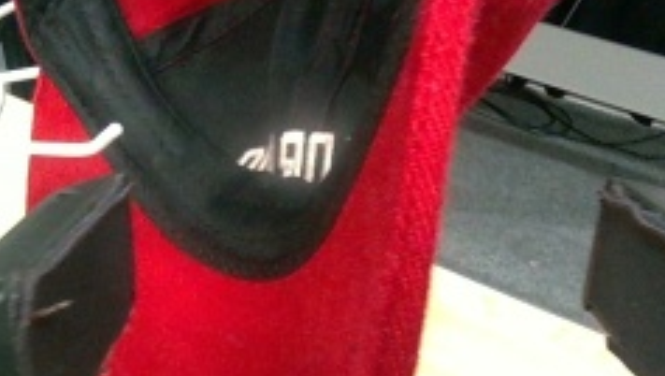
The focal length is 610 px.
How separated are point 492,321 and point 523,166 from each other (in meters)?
1.37

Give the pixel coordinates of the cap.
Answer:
(296, 130)

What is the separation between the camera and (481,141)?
1.80 meters

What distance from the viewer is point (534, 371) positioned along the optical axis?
15.65 inches

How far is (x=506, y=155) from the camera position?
1752 millimetres

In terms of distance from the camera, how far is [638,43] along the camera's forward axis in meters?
1.70

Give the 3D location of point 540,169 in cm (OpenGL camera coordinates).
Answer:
(57.0, 5.1, -171.4)

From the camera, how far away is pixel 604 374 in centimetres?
40.4

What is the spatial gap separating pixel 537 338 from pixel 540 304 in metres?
0.94

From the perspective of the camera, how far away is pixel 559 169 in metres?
1.73

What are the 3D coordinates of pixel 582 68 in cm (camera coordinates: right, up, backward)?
(62.6, 30.1, -156.6)

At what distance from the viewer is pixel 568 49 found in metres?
1.56

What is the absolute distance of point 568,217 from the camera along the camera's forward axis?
1.56 metres

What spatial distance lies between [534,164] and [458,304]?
1.39 m
